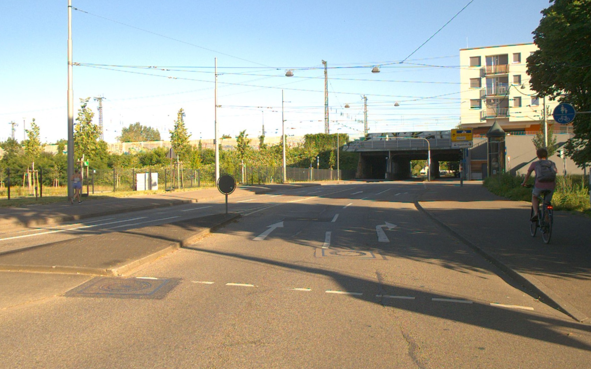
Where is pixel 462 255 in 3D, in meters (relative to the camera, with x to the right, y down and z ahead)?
(3.19, 1.29, 11.01)

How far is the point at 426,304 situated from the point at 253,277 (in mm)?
2710

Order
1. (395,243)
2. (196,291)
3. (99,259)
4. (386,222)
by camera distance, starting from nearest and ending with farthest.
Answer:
(196,291), (99,259), (395,243), (386,222)

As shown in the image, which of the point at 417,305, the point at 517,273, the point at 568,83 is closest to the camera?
the point at 417,305

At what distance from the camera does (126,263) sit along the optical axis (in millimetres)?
9000

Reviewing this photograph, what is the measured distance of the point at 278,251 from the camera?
1111cm

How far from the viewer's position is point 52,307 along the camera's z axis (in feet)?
21.0

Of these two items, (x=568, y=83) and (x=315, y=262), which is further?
(x=568, y=83)

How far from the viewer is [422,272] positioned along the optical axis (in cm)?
905

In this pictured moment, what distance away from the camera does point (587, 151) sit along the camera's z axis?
37411 millimetres

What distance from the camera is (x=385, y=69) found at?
39.2 m

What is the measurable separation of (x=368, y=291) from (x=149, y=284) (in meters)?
2.98

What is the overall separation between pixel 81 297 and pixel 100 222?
15165 millimetres

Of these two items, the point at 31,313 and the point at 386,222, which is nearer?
the point at 31,313

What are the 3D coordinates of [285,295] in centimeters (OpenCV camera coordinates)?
(-12, 132, 717)

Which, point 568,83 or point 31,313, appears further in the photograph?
point 568,83

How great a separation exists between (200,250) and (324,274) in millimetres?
3782

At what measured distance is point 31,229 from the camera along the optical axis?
19.7 meters

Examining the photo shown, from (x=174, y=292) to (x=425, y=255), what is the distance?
17.7ft

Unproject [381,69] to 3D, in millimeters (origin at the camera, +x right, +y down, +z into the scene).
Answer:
(5903, -7543, 39228)

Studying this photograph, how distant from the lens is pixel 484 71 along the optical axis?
7873 cm

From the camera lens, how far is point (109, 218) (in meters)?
24.2

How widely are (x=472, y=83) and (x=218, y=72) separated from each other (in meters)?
45.1
